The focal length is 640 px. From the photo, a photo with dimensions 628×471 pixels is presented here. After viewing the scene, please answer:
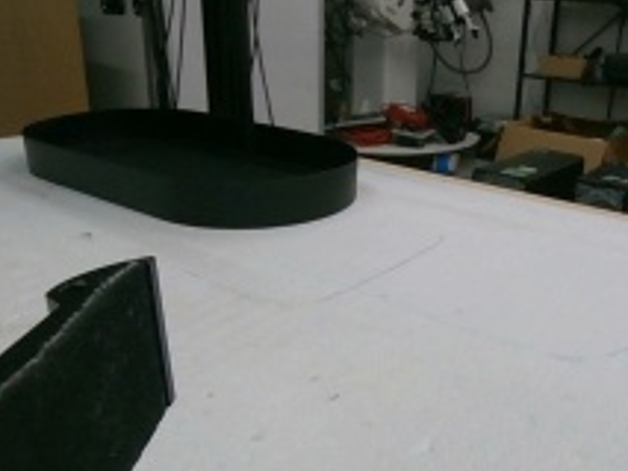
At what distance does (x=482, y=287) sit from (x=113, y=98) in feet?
7.750

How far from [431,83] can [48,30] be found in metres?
2.296

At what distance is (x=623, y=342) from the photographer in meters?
0.257

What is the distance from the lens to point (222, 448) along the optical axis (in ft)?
0.676

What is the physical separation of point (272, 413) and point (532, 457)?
0.088 m

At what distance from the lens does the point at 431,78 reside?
365.0cm

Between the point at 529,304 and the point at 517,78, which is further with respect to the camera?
the point at 517,78

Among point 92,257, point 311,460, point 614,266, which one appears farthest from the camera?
point 92,257

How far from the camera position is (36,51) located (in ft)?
6.118

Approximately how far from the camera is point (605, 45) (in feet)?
10.160

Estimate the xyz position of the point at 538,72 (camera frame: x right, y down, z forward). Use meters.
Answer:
(1.138, -0.833, 3.154)

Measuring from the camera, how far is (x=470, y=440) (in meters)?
0.203

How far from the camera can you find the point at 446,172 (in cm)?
310.6

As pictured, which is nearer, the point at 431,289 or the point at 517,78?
the point at 431,289

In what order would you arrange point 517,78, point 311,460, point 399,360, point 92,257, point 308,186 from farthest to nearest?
point 517,78
point 308,186
point 92,257
point 399,360
point 311,460

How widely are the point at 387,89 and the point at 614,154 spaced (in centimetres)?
127.1

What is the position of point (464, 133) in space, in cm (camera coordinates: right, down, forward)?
(80.0, -53.9, 334.3)

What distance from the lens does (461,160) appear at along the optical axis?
3.285 m

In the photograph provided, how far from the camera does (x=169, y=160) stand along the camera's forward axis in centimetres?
56.4

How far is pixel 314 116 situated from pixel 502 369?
92.46 inches

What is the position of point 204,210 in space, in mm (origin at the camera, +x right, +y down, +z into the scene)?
(-64, -15, 402)

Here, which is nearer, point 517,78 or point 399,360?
point 399,360

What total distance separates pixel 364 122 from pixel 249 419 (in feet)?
10.165
